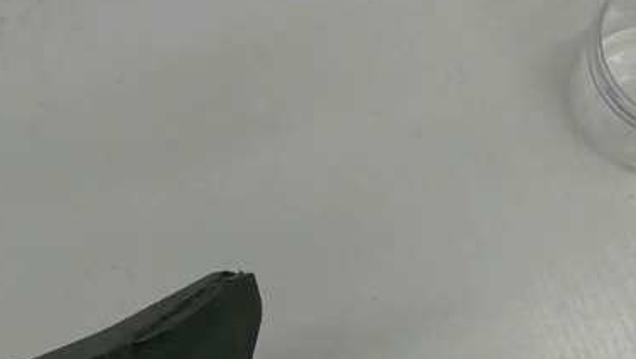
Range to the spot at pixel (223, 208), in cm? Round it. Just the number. 37
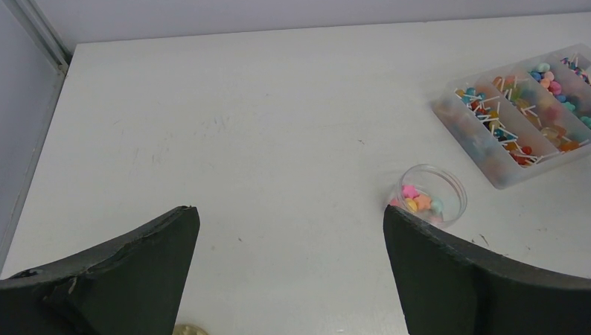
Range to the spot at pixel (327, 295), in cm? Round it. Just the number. 38
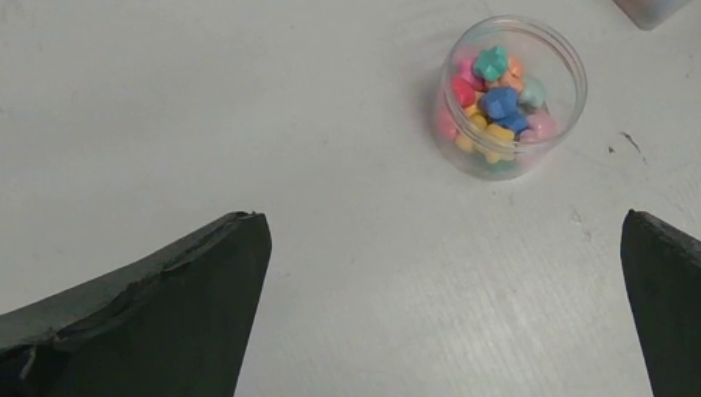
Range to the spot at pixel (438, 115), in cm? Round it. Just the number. 37
